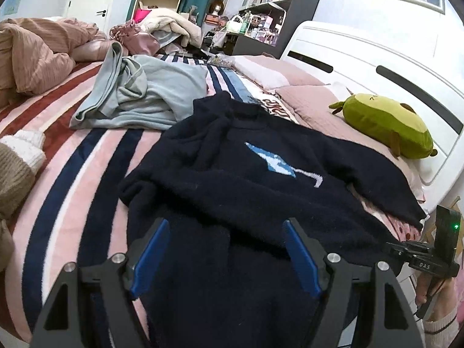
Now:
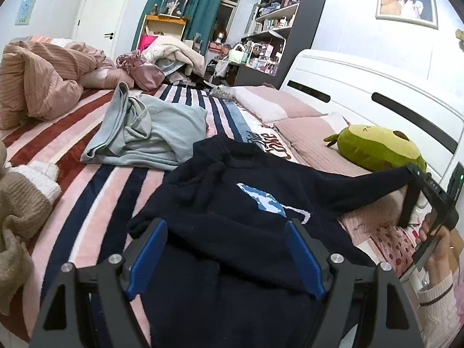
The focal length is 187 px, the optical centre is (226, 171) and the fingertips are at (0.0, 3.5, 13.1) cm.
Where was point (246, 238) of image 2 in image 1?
[259, 198]
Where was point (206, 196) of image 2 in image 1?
[210, 153]
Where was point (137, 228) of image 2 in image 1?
[129, 190]
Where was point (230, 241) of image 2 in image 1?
[241, 202]
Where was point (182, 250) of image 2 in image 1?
[185, 213]
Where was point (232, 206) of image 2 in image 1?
[240, 164]
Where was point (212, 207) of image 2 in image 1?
[218, 165]
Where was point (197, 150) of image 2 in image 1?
[198, 107]
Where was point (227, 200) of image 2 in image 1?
[235, 158]
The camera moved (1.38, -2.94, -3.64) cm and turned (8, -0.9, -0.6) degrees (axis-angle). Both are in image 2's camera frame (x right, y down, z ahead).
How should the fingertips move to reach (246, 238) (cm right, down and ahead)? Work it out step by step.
Match in image 1: (259, 198)
Lens distortion: small
With the camera's turn undone = (259, 198) rotated by (-8, 0.9, 0.6) degrees = (263, 226)
Disparity in x = 263 - 246 = 17 px
Pixels from centre = 263 - 226 = 37 px
Depth = (focal length × move right - pixels from centre × move ahead) / disparity = (187 × 1.38 - 37 × (-3.64)) / 17 = (258.06 - (-134.68)) / 17 = 392.74 / 17 = 23.1 cm
Right of the camera ≈ 2.6 cm
Down from the camera ≈ 8.7 cm
From the fingertips = (right, down, depth) - fingertips = (2.6, 8.7, 23.1) - (0.0, 3.5, 13.1) = (2.6, 5.2, 10.0) cm
Is that point where the fingertips would close? no
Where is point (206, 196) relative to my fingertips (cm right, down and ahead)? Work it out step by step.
Match in image 1: (210, 153)
Lens distortion: small
With the camera's turn undone = (210, 153) rotated by (-8, 0.9, 0.6) degrees = (213, 179)
Disparity in y = 179 - 196 = -17 px
Pixels from centre = 179 - 171 = 8 px
Depth = (focal length × move down - pixels from centre × move ahead) / disparity = (187 × (-2.94) - 8 × (-3.64)) / (-17) = (-549.78 - (-29.12)) / (-17) = -520.66 / (-17) = 30.6 cm
Right of the camera = (x - centre x) × depth / focal length = (206 - 226) × 30.6 / 187 = -3.3 cm
Down from the camera = (y - centre y) × depth / focal length = (196 - 171) × 30.6 / 187 = 4.1 cm
From the fingertips = (right, down, depth) - fingertips = (-3.3, 4.1, 30.6) - (0.0, 3.5, 13.1) = (-3.3, 0.6, 17.5) cm
Is that point where the fingertips would close? no
